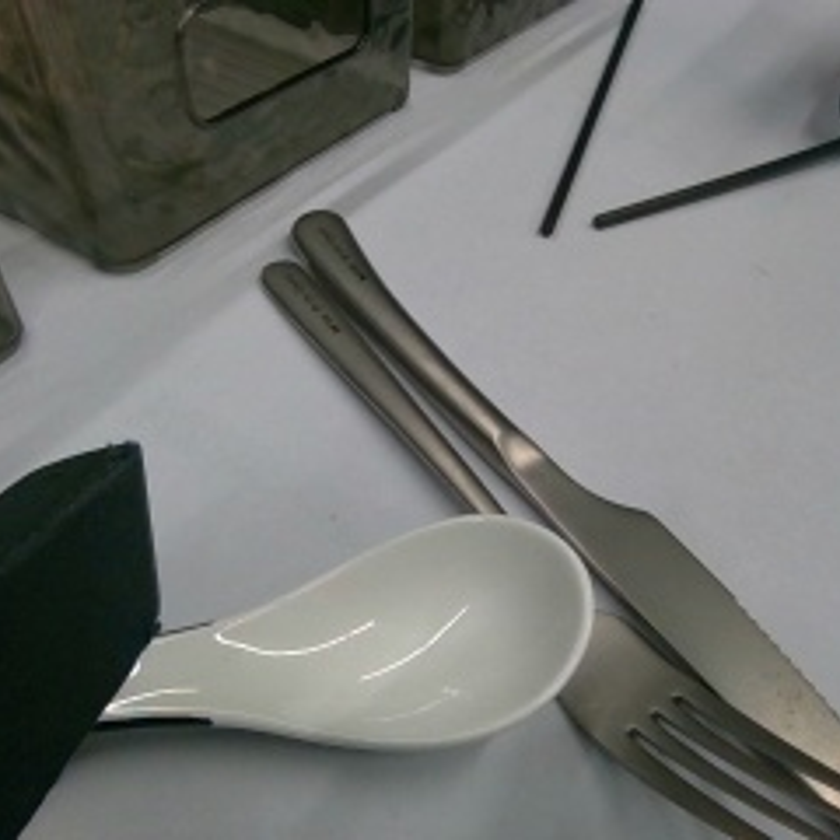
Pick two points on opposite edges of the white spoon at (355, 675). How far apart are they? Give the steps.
Physical span ≈ 3.3 cm
Edge pixels: (317, 583), (385, 748)
Apparent span = √((385 - 317)² + (748 - 583)²) = 178 px
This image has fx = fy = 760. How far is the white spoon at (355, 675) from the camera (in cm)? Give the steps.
Depth = focal length · physical span / apparent span = 760 · 3.3 / 178 = 14.1 cm
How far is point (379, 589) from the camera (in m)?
0.15
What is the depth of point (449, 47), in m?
0.32
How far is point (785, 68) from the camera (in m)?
0.36
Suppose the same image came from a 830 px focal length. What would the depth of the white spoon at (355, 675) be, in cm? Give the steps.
Depth = focal length · physical span / apparent span = 830 · 3.3 / 178 = 15.4 cm
